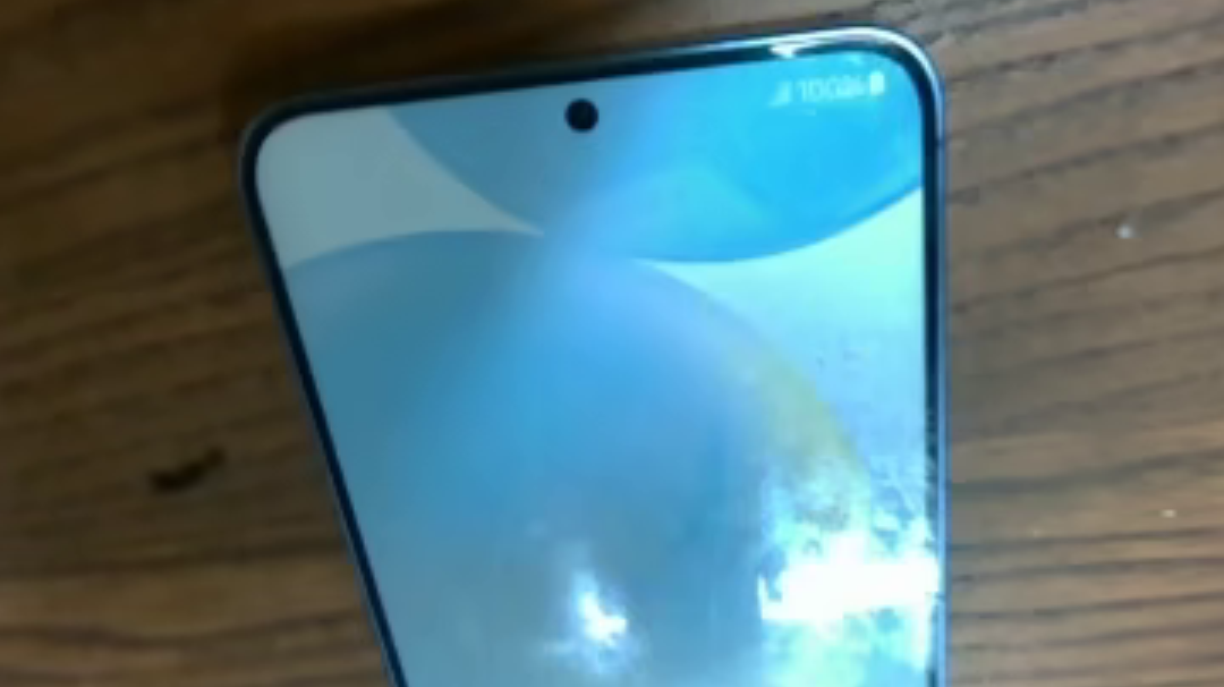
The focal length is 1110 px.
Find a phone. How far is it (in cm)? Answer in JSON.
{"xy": [606, 249], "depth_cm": 12.2}
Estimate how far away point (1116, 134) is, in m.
0.127
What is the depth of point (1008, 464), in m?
0.147
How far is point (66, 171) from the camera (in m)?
0.122
